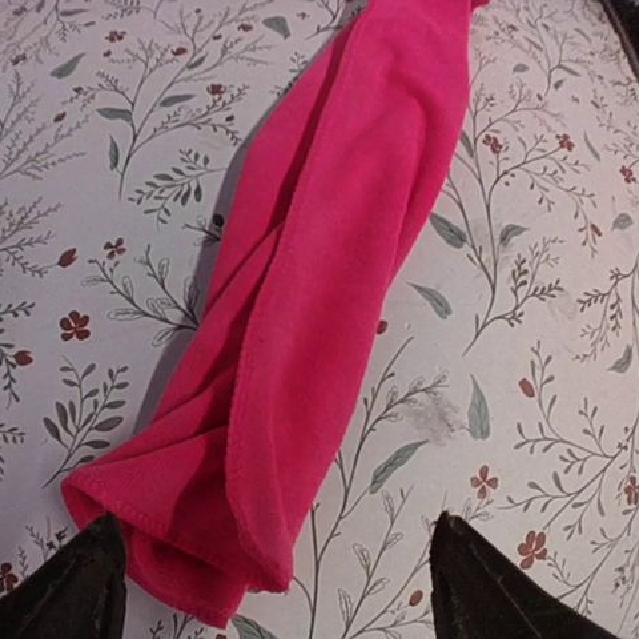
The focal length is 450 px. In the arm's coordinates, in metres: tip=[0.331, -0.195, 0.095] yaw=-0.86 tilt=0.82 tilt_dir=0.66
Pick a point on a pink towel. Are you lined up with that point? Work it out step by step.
Pink towel: at (211, 491)
Where the gripper would land, going straight down: (269, 521)
Error right in the image ≈ -0.021 m
Error up in the image ≈ 0.010 m
Image right, in the arm's axes = (cos(yaw), sin(yaw)) = (cos(-0.86), sin(-0.86)) = (0.652, -0.758)
Image up, in the arm's axes = (-sin(yaw), cos(yaw)) = (0.758, 0.652)
Move = error right * image right + error up * image up = -0.021 * (0.652, -0.758) + 0.010 * (0.758, 0.652) = (-0.006, 0.022) m
Goal = tip + move = (0.331, -0.195) + (-0.006, 0.022) = (0.325, -0.173) m
Distance to move = sqrt((-0.006)^2 + 0.022^2) = 0.023 m
Lined up (within 0.02 m)? 0.023 >= 0.02, so no
